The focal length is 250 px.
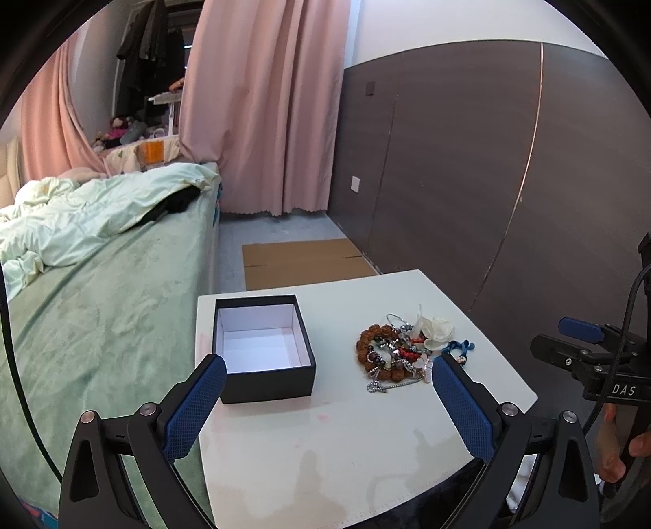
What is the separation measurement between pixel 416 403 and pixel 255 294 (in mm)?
284

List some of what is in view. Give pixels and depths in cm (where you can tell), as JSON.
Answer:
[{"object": "dark wall panel", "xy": [488, 183], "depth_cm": 61.3}, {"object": "bed", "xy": [101, 285]}, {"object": "black box", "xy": [263, 349], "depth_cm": 30.3}, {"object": "white table", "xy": [325, 440], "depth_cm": 21.8}]

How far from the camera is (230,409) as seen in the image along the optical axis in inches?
8.98

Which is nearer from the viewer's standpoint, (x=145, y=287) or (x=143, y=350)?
(x=143, y=350)

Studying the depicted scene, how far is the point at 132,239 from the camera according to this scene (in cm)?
48.1

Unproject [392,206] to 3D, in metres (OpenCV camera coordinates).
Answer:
(0.302, -0.357, 1.106)

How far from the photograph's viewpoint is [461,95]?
1.959 feet

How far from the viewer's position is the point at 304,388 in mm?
247

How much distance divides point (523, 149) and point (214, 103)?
150.5cm

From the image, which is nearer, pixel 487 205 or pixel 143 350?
pixel 143 350

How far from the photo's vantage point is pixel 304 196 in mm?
1683

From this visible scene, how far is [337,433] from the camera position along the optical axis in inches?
8.87

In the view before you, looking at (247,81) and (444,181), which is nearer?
(444,181)

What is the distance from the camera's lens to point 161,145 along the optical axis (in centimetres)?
100.3

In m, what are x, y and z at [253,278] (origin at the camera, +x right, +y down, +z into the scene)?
(-0.352, -0.026, 1.146)

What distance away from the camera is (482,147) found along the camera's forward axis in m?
0.59

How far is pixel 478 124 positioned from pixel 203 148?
1394mm

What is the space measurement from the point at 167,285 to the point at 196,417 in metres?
0.39
